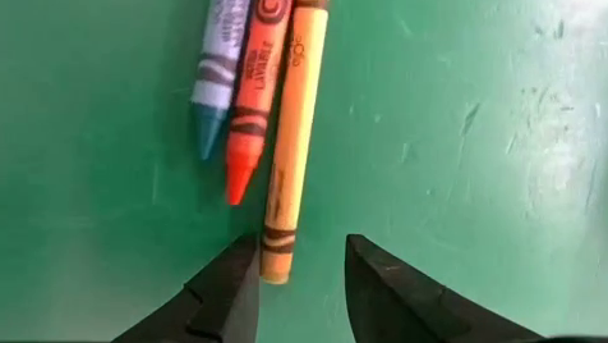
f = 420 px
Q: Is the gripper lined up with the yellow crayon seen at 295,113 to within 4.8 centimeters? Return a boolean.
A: True
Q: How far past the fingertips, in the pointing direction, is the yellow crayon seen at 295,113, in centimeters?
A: 0.6 centimeters more.
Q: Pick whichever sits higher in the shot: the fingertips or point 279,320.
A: The fingertips are higher in the shot.
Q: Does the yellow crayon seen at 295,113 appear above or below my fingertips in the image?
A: The yellow crayon seen at 295,113 appears above the fingertips in the image.
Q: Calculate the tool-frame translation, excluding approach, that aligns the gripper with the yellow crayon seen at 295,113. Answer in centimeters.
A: Go 0.5 centimeters left and 3.7 centimeters up.
